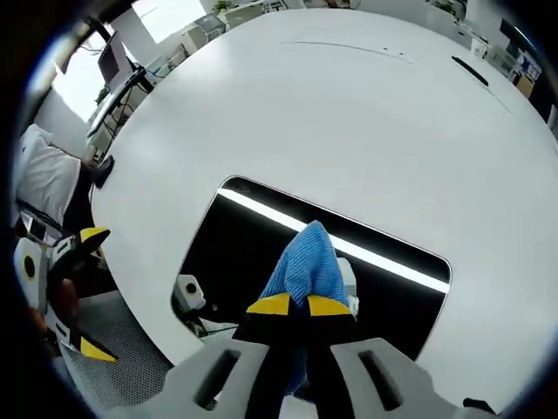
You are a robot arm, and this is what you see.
Query: Does point x=275, y=117 fall at a range of less than 0.1 metres from the camera?
Result: No.
Query: Which one is closer up, point x=268, y=147 or the blue cleaning cloth @ x=303, y=266? Answer in a sentence.
Result: That's the blue cleaning cloth @ x=303, y=266.
Query: Answer this for the image: point x=244, y=149 closer to the camera than point x=319, y=253?
Result: No.
Query: I'm checking: point x=309, y=240 further than 0.2 metres from the camera?
Result: No.
Query: Check: point x=166, y=225 nearer than 0.44 metres to camera?
Result: Yes.
Query: For this image, determine the depth of point x=190, y=106. In meters, please. Tell me briefly.
Result: Roughly 0.253 metres.
